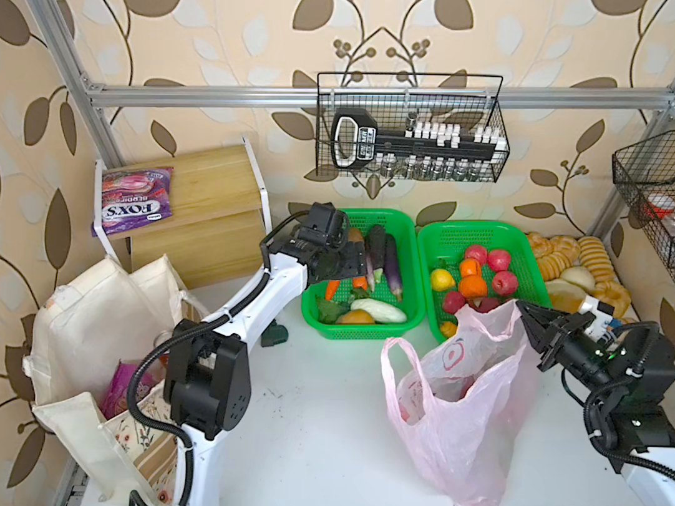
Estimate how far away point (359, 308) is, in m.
1.04
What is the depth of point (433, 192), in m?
1.13
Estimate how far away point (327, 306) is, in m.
1.08
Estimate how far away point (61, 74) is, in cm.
88.4
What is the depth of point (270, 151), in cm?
104.1
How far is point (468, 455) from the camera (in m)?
0.70
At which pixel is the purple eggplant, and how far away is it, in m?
(392, 269), 1.126 m
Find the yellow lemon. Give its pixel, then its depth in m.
(441, 280), 1.080 m
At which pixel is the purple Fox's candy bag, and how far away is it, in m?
(133, 197), 0.814 m
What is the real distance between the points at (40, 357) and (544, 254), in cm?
108.2
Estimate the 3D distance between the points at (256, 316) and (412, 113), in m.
0.47
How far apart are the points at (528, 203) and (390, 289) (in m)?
0.42
